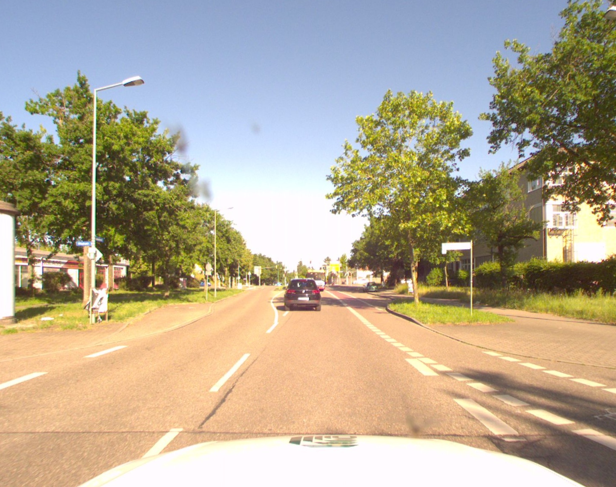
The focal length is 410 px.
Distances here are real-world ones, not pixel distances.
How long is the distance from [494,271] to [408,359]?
27360mm

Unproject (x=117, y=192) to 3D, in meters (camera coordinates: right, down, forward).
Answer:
(-10.15, -2.64, 22.63)

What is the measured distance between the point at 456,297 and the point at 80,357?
27981 mm

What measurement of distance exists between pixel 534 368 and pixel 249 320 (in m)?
11.2

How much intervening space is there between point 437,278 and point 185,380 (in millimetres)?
47422

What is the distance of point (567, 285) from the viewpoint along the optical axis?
2407 cm

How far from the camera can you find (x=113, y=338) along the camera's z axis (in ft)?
38.0

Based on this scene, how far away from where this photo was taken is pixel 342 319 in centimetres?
1619

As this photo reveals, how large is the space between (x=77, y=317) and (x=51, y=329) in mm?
3694

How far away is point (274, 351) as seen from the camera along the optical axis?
885 centimetres

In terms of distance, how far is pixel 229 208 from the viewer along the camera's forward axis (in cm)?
4027

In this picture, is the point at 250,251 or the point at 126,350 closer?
the point at 126,350

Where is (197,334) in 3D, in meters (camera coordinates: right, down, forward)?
(-3.25, 2.68, 12.10)

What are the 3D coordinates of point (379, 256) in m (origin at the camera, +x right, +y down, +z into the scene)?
(10.31, 1.92, 58.56)

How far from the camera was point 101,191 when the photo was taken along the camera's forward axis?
17.4 m

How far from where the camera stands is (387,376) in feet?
21.3

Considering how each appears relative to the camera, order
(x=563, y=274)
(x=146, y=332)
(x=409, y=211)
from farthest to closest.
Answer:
(x=563, y=274), (x=409, y=211), (x=146, y=332)

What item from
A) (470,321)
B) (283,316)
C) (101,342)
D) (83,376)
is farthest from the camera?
(283,316)

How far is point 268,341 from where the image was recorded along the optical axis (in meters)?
10.5

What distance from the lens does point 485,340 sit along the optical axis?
10.4 m

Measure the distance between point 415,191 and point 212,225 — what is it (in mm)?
28548

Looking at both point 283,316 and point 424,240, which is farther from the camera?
point 424,240

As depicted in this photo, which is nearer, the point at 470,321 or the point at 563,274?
the point at 470,321
